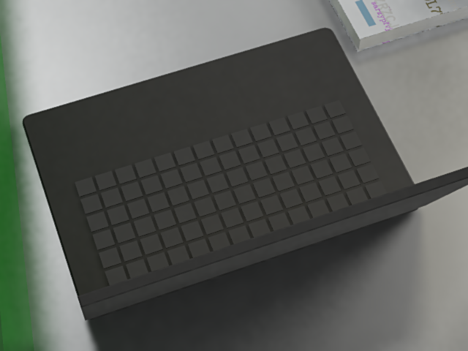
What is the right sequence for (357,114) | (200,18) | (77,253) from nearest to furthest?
1. (77,253)
2. (357,114)
3. (200,18)

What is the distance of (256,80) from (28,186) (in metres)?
0.240

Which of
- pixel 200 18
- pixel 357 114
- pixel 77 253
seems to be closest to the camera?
pixel 77 253

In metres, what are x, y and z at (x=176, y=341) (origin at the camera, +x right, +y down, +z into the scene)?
(-0.049, 0.141, 0.845)

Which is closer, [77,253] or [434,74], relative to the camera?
[77,253]

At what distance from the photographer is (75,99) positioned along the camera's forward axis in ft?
3.178

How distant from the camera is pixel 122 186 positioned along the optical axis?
2.974 ft

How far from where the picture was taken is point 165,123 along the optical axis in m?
0.941

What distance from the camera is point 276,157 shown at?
92.2 centimetres

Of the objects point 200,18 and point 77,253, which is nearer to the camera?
point 77,253

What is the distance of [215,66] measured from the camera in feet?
3.198

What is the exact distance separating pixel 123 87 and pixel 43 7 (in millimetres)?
141

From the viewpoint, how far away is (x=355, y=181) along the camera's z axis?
910 millimetres

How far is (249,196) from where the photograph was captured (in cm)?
90.1

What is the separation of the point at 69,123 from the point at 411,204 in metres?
0.338

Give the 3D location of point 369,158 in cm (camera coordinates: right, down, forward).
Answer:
(12.6, -1.6, 92.4)

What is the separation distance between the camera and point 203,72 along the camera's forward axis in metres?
0.971

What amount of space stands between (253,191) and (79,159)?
164 mm

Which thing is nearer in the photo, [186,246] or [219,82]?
[186,246]

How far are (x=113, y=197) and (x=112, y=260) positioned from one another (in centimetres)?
6.3

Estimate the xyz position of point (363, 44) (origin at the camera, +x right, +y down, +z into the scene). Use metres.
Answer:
(0.130, -0.131, 0.995)

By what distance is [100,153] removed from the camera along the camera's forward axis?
3.030 feet

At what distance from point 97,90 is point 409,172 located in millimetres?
311
